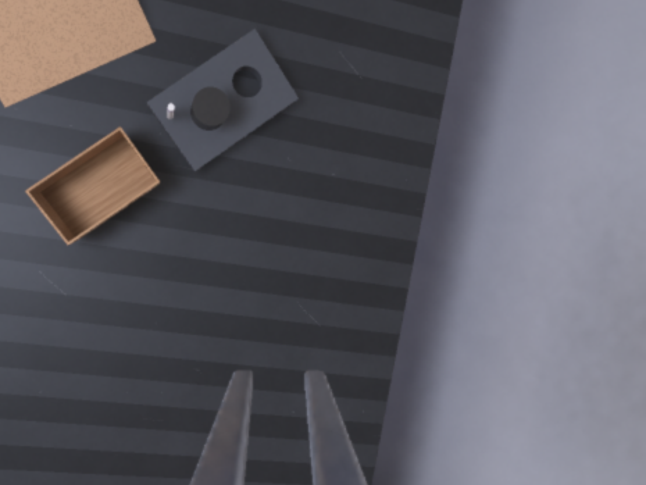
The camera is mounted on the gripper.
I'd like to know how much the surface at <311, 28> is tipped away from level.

About 0°.

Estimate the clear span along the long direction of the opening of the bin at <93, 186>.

About 8.0 centimeters.

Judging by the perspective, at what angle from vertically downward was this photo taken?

About 17°.

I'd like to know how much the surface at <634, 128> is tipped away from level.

About 90°.

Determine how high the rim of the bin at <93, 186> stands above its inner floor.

About 4.1 centimeters.

